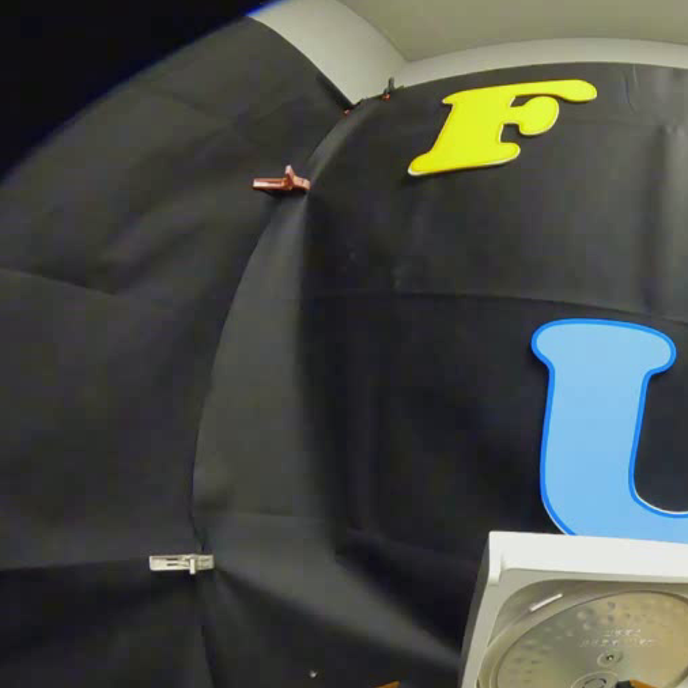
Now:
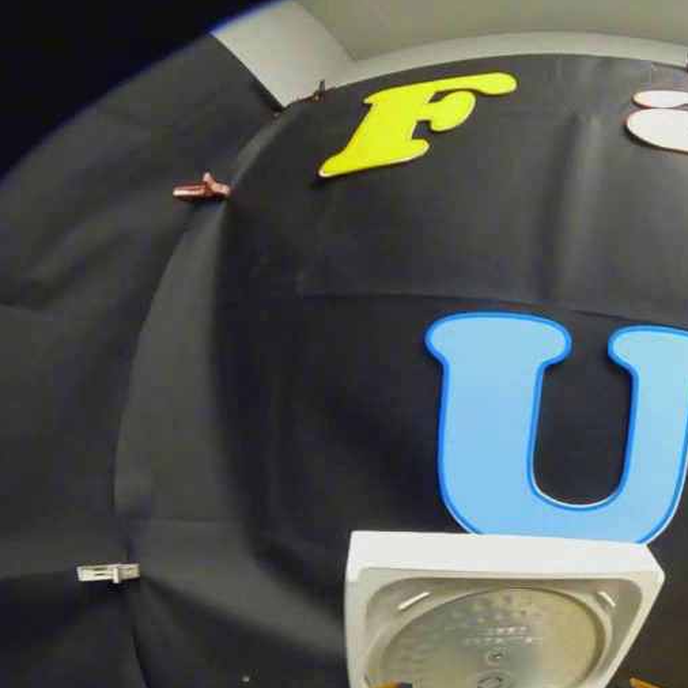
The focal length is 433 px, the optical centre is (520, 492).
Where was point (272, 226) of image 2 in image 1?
[361, 222]
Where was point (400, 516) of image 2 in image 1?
[497, 517]
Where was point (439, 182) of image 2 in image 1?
[535, 187]
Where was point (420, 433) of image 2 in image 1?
[523, 435]
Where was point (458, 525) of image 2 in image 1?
[557, 528]
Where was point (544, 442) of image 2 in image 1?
[646, 449]
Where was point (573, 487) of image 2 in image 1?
[671, 494]
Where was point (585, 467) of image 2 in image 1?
[683, 474]
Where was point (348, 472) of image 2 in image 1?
[442, 472]
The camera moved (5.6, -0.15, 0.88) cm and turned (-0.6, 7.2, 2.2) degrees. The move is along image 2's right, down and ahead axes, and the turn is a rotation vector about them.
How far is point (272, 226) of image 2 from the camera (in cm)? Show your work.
Match in image 1: (361, 222)
Lens distortion: too large to triangulate
Depth by eye ≈ 47.2 cm
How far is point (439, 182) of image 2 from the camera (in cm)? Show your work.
Match in image 1: (535, 187)
Lens distortion: too large to triangulate
Depth by eye ≈ 44.0 cm
